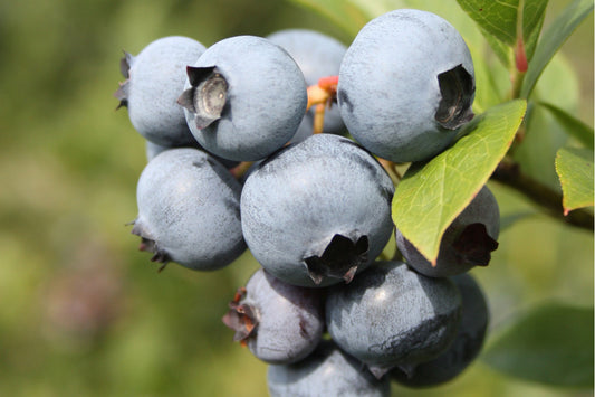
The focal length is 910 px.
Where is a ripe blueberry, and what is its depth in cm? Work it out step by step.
Pixel: (317, 211)
Opposite edges: (252, 254), (382, 168)
Size in the image = √((382 - 252)² + (254 - 168)²) = 156 px
Physical size ≈ 1.5 cm
Depth = focal length · physical size / size in the image = 910 · 1.5 / 156 = 8.8 cm
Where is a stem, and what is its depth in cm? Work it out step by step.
Pixel: (541, 196)
Opposite edges: (497, 168), (592, 228)
Size in the image = √((592 - 497)² + (228 - 168)²) = 112 px
Physical size ≈ 1.4 cm
Depth = focal length · physical size / size in the image = 910 · 1.4 / 112 = 11.4 cm
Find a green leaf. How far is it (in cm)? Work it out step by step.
Pixel: (453, 178)
Opposite edges: (404, 235), (520, 100)
Size in the image = √((520 - 404)² + (235 - 100)²) = 178 px
Physical size ≈ 1.7 cm
Depth = focal length · physical size / size in the image = 910 · 1.7 / 178 = 8.7 cm
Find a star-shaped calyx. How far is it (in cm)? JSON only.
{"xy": [338, 260], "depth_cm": 9.2}
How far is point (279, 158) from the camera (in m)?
0.092
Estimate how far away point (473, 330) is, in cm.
11.1
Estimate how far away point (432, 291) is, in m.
0.098
